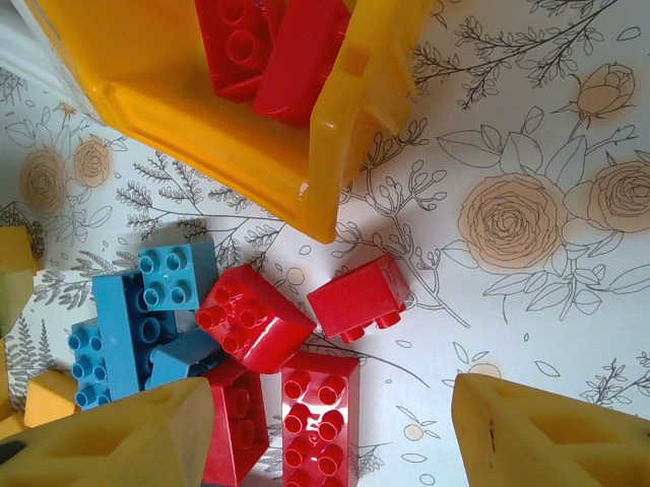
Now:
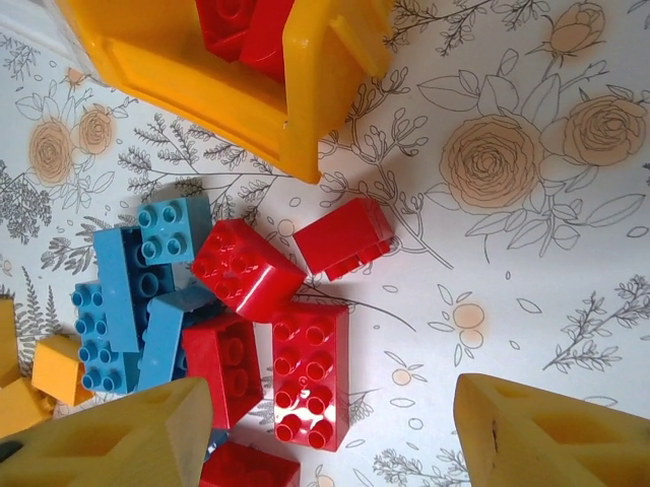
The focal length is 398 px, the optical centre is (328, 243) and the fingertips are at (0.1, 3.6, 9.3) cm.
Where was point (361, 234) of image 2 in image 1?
[379, 299]
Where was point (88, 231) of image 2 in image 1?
[84, 267]
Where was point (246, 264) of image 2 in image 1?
[255, 317]
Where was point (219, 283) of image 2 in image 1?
[227, 336]
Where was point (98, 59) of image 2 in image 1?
[98, 102]
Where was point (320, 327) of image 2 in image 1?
[332, 387]
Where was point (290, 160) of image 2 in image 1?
[307, 223]
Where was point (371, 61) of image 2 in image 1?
[394, 123]
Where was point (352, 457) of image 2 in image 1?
out of view
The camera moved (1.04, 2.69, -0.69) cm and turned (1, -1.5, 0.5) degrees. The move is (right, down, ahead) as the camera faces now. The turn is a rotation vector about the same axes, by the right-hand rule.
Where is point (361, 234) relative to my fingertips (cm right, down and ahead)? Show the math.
Match in image 1: (379, 299)
Lens distortion: small
Without the rotation = (379, 299) rotated by (-1, 1.5, -0.5) degrees = (390, 306)
Shift in y = 306 - 234 = 72 px
Pixels from centre = 306 - 243 = 63 px
Depth = (focal length × move down - pixels from centre × move ahead) / shift = (398 × 2.69 - 63 × (-0.69)) / 72 = (1070.62 - (-43.47)) / 72 = 1114.09 / 72 = 15.5 cm
Right of the camera = (x - centre x) × depth / focal length = (361 - 328) × 15.5 / 398 = 1.3 cm
Down from the camera = (y - centre y) × depth / focal length = (234 - 243) × 15.5 / 398 = -0.4 cm
From the fingertips = (right, down, depth) - fingertips = (1.3, -0.4, 15.5) - (0.1, 3.6, 9.3) = (1.2, -4.0, 6.2) cm
Between the fingers? no
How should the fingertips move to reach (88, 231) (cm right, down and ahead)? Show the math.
Match in image 1: (84, 267)
Lens distortion: small
Without the rotation = (84, 267) rotated by (-1, 1.5, -0.5) degrees = (98, 276)
Shift in y = 276 - 231 = 45 px
Pixels from centre = 276 - 243 = 33 px
Depth = (focal length × move down - pixels from centre × move ahead) / shift = (398 × 2.69 - 33 × (-0.69)) / 45 = (1070.62 - (-22.77)) / 45 = 1093.39 / 45 = 24.3 cm
Right of the camera = (x - centre x) × depth / focal length = (88 - 328) × 24.3 / 398 = -14.7 cm
Down from the camera = (y - centre y) × depth / focal length = (231 - 243) × 24.3 / 398 = -0.7 cm
From the fingertips = (right, down, depth) - fingertips = (-14.7, -0.7, 24.3) - (0.1, 3.6, 9.3) = (-14.8, -4.3, 15.0) cm
Between the fingers? no
